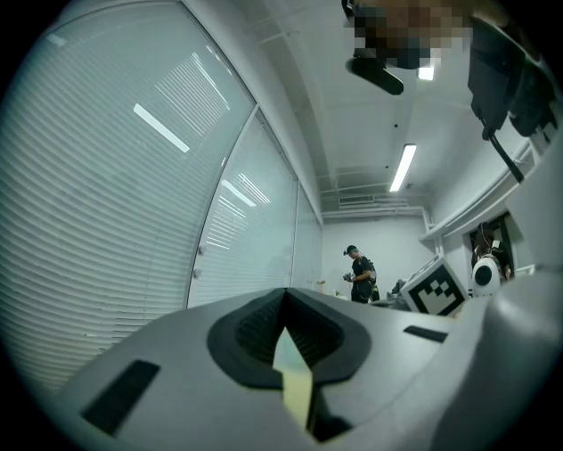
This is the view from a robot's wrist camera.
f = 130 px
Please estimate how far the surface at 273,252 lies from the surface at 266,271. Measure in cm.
Approximately 17.8 centimetres.

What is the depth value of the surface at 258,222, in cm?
Approximately 93.4 centimetres.

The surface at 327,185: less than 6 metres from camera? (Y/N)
Y.

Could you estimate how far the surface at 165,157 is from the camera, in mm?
Approximately 375 millimetres.

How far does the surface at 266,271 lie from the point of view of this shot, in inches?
Approximately 38.6 inches.

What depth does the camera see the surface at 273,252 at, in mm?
Approximately 1103 millimetres.

